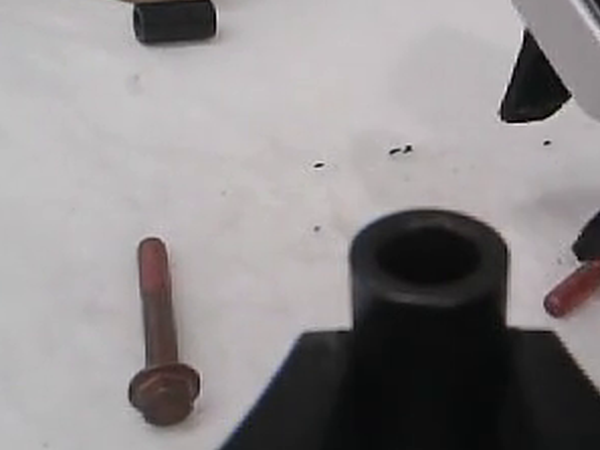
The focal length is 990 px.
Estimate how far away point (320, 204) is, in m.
0.363
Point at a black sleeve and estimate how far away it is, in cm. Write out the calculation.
Location: (429, 317)
Opposite edges: (350, 366), (508, 366)
Size in pixels = 508 - 350 = 158 px
Physical size ~ 1.7 cm
Depth = focal length * physical size / size in pixels = 990 * 1.7 / 158 = 10.7 cm
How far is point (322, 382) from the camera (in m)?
0.101
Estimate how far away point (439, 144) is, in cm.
40.6
